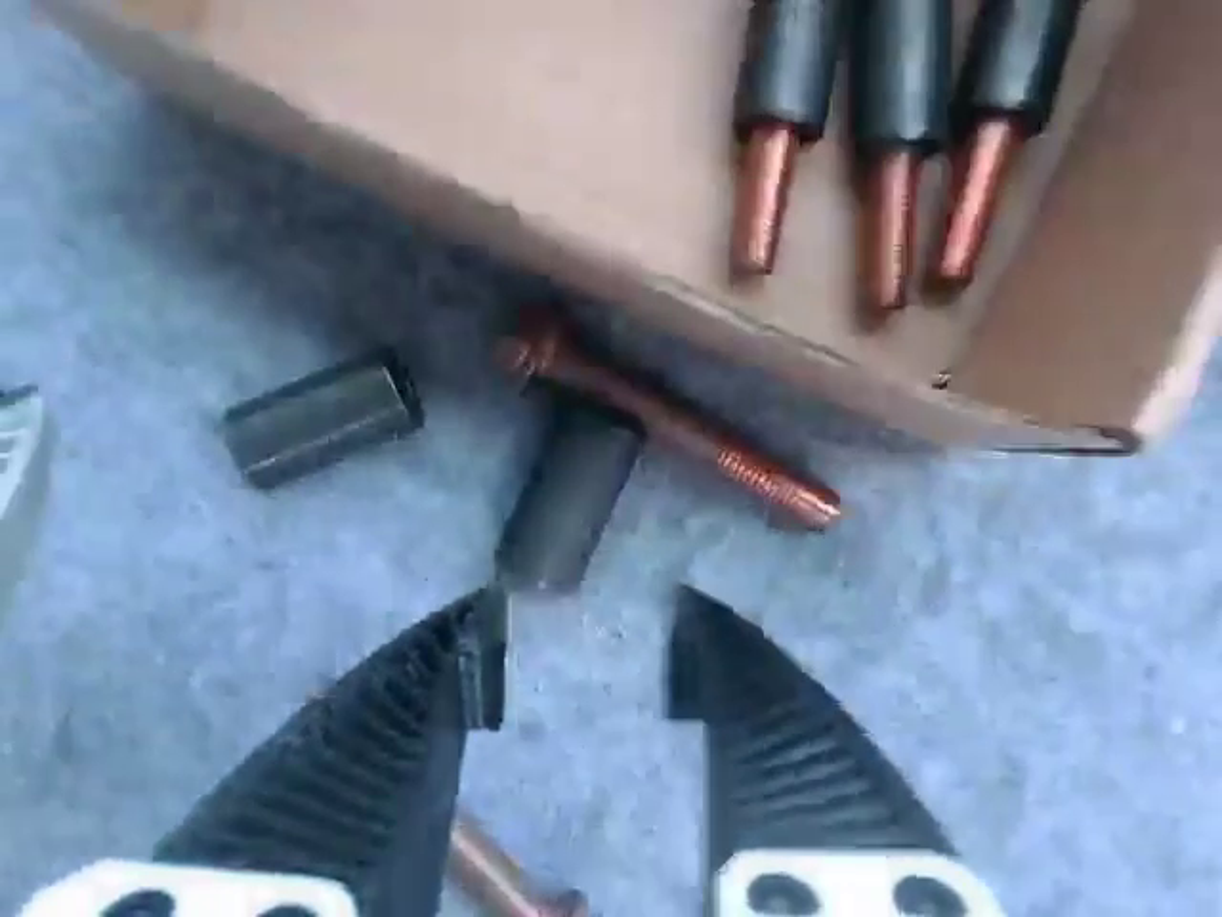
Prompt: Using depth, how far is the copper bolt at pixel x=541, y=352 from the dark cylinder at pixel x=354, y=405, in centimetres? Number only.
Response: 3.9

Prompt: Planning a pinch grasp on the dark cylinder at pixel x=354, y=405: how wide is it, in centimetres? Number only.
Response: 1.7

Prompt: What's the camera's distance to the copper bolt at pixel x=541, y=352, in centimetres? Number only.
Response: 17.6

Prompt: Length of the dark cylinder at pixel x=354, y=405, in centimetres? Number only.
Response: 3.7

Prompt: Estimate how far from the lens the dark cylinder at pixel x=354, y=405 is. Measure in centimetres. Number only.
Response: 17.4

